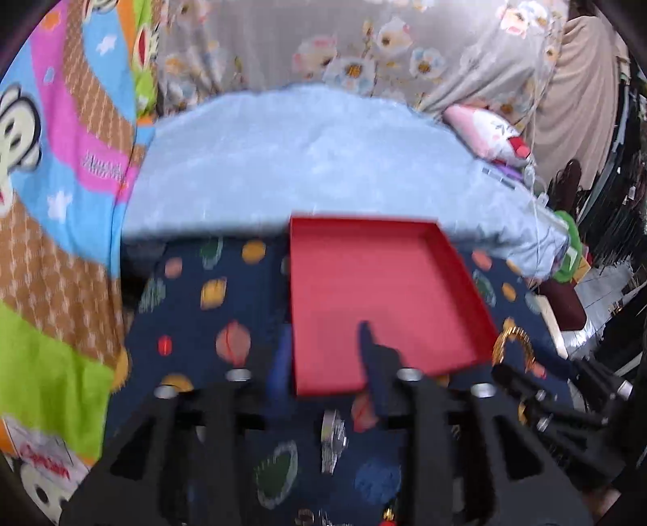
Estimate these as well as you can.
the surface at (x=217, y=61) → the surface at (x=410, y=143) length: 32 inches
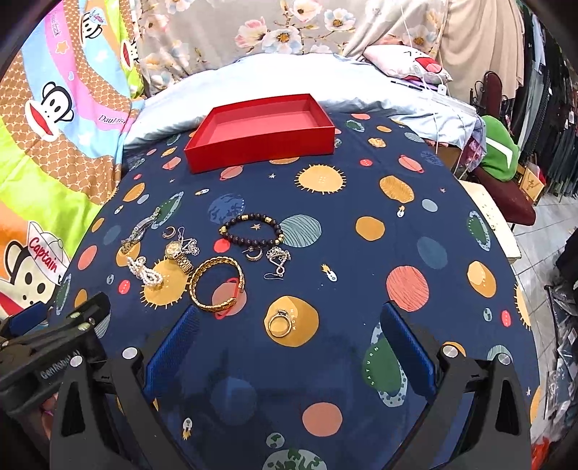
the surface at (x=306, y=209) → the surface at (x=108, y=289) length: 11 inches
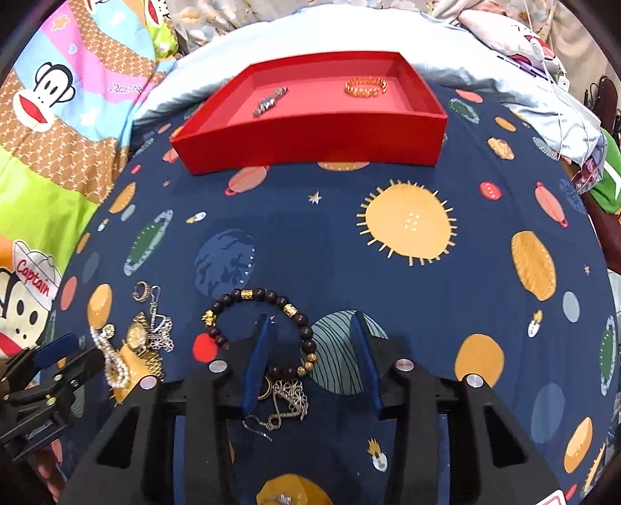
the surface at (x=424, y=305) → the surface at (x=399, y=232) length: 2 inches
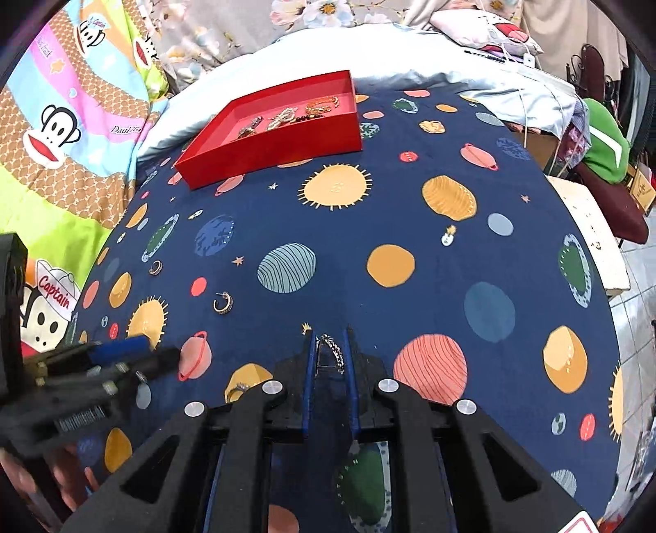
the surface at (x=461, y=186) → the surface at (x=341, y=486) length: 10 inches
